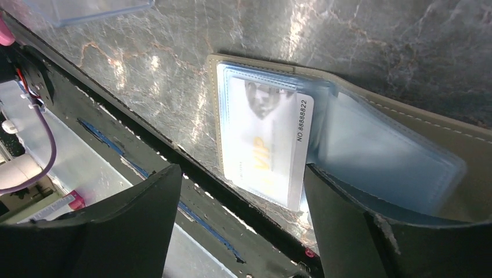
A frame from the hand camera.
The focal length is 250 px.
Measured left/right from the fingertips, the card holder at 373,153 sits 64 mm to the right.
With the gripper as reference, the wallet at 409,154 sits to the right.
